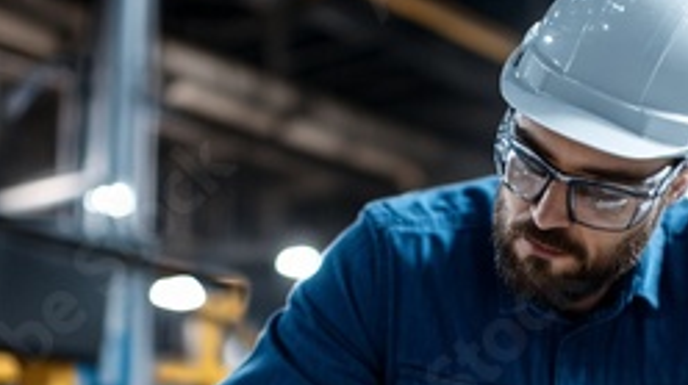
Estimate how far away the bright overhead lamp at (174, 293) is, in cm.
423.4
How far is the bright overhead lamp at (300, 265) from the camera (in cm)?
648.0
